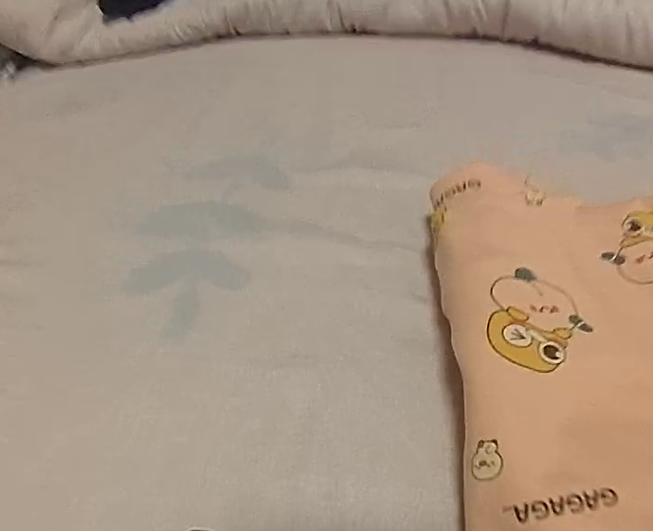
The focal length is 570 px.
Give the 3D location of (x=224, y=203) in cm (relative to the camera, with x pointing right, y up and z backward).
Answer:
(-5.9, 3.7, -32.8)

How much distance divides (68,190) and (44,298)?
0.348 ft

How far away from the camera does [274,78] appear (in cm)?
44.6

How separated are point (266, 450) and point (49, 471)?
0.326 feet

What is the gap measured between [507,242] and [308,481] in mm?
125

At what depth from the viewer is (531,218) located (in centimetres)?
24.1

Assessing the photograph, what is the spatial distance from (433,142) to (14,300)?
0.269m

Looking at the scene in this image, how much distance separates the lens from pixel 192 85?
1.499 feet

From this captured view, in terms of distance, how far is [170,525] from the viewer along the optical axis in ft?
0.625

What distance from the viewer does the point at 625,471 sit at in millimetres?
154

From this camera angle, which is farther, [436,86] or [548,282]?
[436,86]

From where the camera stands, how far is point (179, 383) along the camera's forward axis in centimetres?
23.7

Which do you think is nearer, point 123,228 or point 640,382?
point 640,382

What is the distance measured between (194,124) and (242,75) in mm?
80

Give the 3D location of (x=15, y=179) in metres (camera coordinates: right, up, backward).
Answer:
(-0.246, 0.078, -0.399)

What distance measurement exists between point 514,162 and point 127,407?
253 millimetres

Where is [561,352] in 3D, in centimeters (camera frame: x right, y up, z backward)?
(8.4, -3.0, -19.0)

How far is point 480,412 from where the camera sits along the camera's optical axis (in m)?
0.182

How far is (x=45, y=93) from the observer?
51.0 cm

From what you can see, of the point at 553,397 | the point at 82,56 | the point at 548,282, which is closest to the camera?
the point at 553,397

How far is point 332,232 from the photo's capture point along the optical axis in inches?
11.66

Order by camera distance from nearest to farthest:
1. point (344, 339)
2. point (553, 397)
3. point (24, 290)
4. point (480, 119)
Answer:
point (553, 397)
point (344, 339)
point (24, 290)
point (480, 119)

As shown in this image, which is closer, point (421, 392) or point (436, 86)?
point (421, 392)
